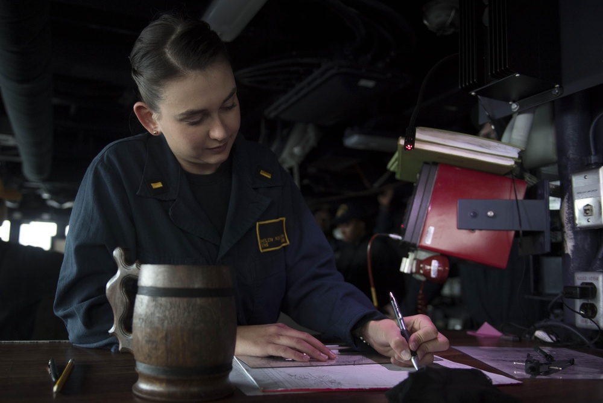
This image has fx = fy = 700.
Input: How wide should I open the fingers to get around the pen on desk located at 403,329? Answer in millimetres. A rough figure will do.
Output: 11 millimeters
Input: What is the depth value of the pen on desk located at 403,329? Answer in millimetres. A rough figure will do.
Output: 1132 millimeters
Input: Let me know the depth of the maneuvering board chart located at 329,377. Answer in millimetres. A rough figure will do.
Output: 1023 millimeters
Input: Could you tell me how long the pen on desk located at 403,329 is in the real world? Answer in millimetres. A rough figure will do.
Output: 133 millimeters
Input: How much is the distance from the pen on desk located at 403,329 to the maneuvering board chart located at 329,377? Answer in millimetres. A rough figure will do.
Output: 172 millimeters
